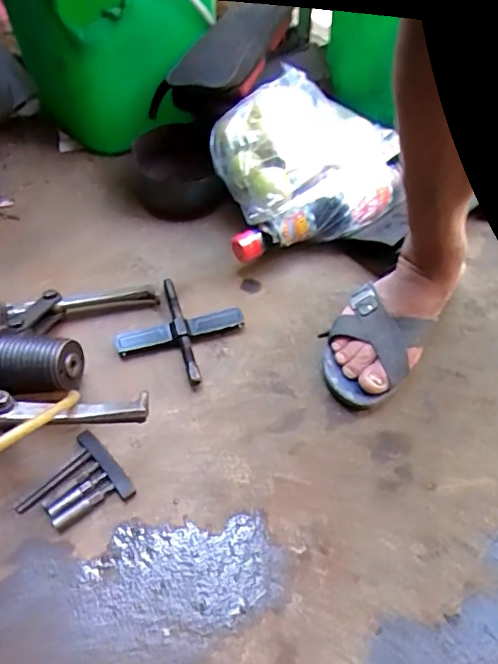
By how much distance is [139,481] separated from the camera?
0.469 m

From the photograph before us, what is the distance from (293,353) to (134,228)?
0.837 feet

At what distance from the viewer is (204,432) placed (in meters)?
0.499

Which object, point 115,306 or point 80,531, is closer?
point 80,531

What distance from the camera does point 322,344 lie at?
0.544 metres

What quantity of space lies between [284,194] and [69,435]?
336 mm

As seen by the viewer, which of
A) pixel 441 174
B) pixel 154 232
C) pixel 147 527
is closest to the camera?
pixel 441 174

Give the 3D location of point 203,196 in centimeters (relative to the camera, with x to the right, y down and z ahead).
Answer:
(-5.8, -17.4, 64.1)

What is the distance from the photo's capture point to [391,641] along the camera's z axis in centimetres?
40.8

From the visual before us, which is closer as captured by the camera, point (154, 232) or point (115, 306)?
point (115, 306)

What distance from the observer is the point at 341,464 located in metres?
0.481

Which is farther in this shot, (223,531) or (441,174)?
(223,531)

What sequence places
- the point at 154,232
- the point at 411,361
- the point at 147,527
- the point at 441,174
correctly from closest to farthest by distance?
the point at 441,174, the point at 147,527, the point at 411,361, the point at 154,232

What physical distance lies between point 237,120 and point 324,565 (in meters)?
0.467

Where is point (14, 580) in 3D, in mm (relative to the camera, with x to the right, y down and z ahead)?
(-198, 210, 424)

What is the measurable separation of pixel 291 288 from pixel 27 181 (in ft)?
1.168

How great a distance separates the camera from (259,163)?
0.548 metres

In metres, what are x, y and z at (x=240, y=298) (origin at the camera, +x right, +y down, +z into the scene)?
(-0.010, -0.039, 0.585)

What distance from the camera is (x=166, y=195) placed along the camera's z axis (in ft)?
2.090

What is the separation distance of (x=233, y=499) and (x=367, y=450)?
138 millimetres

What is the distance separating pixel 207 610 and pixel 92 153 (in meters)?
0.551

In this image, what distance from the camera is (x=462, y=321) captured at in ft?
1.846

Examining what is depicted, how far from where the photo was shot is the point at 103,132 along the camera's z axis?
2.323 feet
